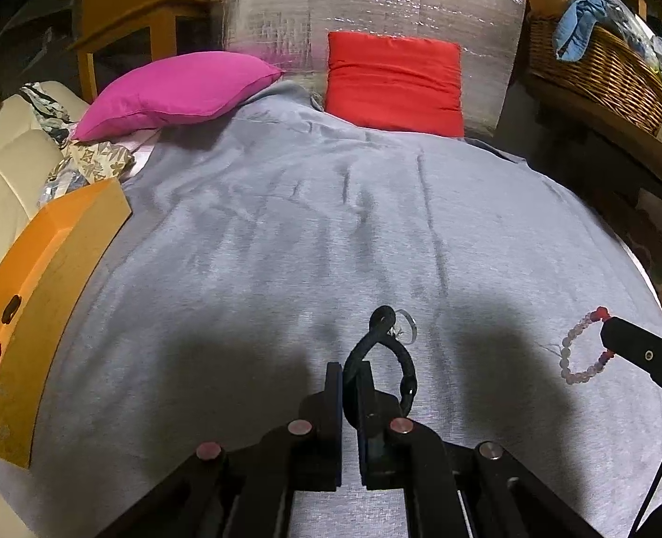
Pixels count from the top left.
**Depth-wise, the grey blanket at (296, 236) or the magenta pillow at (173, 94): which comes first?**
The grey blanket.

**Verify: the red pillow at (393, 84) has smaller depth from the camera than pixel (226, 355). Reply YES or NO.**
NO.

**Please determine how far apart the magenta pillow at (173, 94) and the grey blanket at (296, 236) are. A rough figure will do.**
364 mm.

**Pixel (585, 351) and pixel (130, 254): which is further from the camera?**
Pixel (130, 254).

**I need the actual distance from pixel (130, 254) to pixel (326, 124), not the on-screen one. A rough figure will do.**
455 mm.

